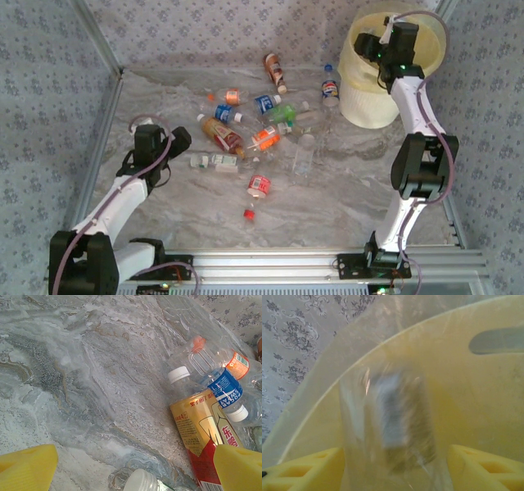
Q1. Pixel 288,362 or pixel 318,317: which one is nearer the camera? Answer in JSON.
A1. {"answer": "pixel 318,317"}

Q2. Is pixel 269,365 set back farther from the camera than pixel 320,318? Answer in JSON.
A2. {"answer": true}

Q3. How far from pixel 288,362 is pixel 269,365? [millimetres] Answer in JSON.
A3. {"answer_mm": 37}

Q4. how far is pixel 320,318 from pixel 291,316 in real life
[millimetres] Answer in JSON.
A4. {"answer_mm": 39}

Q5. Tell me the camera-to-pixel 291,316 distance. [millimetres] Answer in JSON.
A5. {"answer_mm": 221}

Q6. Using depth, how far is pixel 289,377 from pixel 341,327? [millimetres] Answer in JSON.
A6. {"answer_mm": 155}

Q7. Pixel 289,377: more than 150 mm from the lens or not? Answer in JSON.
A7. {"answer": true}

